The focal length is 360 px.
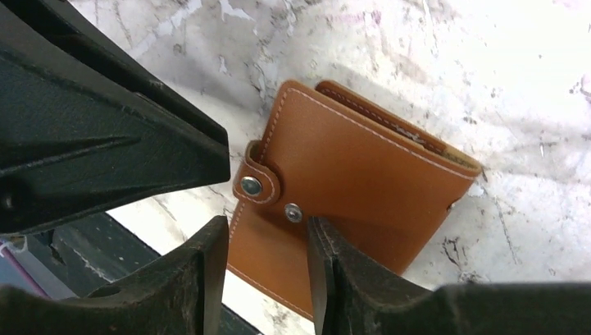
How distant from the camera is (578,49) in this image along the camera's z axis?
0.367 ft

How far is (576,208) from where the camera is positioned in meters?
0.125

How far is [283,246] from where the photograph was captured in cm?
16.5

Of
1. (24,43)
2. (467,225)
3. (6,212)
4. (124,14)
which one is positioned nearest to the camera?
(24,43)

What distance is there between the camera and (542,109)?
4.75 inches

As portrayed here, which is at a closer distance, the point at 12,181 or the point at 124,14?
the point at 12,181

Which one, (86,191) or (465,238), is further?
(465,238)

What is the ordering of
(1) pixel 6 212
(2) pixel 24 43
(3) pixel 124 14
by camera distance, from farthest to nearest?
(3) pixel 124 14 > (1) pixel 6 212 > (2) pixel 24 43

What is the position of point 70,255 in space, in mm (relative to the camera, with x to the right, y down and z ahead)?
(-208, 81, 317)

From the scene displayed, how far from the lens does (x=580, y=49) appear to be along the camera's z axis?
0.112 meters

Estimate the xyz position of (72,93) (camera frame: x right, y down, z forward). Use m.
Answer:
(-0.065, -0.022, 0.101)

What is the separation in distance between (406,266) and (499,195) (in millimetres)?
45

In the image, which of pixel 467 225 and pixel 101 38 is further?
pixel 467 225

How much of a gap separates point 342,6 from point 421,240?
96mm

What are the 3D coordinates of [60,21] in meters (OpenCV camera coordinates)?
(-0.074, -0.046, 0.109)

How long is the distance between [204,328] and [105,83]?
7.7 centimetres

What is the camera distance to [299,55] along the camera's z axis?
0.155m

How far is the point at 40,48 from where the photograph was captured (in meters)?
0.094

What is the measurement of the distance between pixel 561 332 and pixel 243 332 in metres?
0.235

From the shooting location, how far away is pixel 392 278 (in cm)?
8.1

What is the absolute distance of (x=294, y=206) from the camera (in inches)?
6.08

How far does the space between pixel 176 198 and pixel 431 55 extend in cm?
16.8

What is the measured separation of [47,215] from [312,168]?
96 mm
